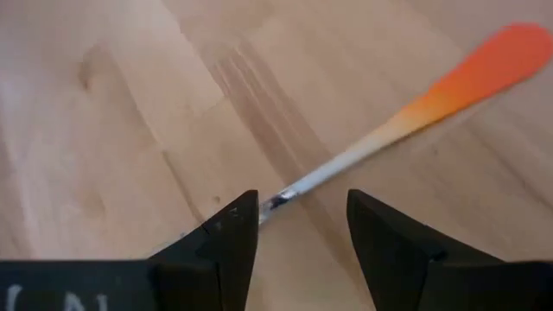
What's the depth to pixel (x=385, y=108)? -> ~122 mm
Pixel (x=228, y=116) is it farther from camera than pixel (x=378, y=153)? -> Yes
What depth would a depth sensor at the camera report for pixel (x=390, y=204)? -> ~114 mm
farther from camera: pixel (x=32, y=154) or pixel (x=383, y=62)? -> Pixel (x=32, y=154)
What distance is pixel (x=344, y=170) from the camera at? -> ~123 mm
